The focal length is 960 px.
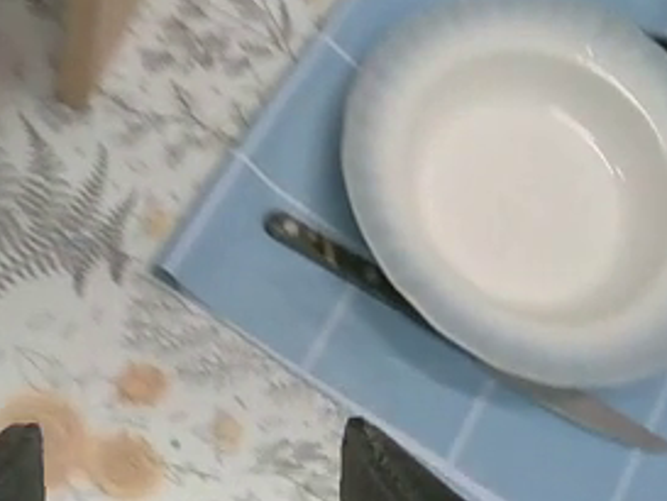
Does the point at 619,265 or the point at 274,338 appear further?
the point at 619,265

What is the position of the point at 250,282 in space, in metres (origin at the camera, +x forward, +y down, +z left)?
(0.465, 0.016, 0.041)

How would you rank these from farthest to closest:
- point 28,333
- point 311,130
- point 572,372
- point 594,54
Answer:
point 594,54 > point 311,130 > point 572,372 > point 28,333

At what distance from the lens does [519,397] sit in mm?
488

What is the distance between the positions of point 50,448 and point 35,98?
6.85 inches

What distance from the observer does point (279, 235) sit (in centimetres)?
47.3

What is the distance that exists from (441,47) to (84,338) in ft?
0.755

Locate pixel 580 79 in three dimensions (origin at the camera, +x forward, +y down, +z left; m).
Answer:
(0.530, -0.088, -0.127)

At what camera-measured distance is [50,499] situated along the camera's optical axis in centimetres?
40.6

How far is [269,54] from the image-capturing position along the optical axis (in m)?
0.515

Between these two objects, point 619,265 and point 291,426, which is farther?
point 619,265

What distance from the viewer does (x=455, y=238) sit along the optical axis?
49.4 cm

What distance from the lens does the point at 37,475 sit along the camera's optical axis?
13.5 cm

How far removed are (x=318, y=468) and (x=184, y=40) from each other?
0.753ft

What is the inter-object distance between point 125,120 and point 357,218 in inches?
5.06

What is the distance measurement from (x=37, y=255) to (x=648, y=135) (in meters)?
0.319

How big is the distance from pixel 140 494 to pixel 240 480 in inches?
1.84

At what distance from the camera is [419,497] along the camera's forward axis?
11.0 centimetres

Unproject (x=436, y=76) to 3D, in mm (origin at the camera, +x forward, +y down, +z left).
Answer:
(501, -86, -50)

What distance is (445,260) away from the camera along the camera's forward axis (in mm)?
478

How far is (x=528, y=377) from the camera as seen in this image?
450mm

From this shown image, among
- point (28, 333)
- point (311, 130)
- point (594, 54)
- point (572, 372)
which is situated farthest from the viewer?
point (594, 54)
